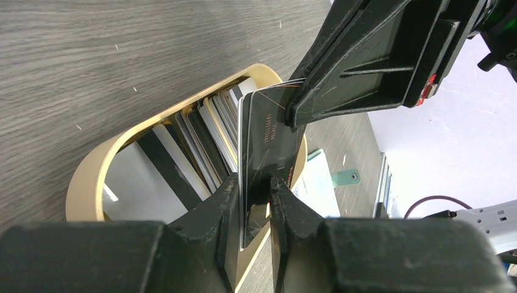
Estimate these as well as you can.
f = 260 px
how much to nudge the hand left or right for the oval tan tray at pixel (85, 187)
[centimetres]
left 6.7
